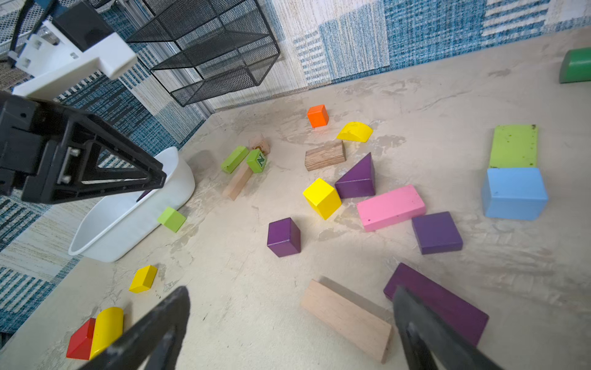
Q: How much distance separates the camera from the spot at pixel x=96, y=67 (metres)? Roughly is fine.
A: About 0.18 metres
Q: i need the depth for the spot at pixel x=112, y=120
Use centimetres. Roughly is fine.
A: About 58 centimetres
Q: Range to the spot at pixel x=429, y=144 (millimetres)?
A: About 258 millimetres
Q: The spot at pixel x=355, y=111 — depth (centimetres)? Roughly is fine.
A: About 37 centimetres
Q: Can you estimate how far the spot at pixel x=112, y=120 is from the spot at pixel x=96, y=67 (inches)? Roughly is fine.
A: About 21 inches
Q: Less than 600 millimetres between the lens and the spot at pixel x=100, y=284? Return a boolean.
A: True
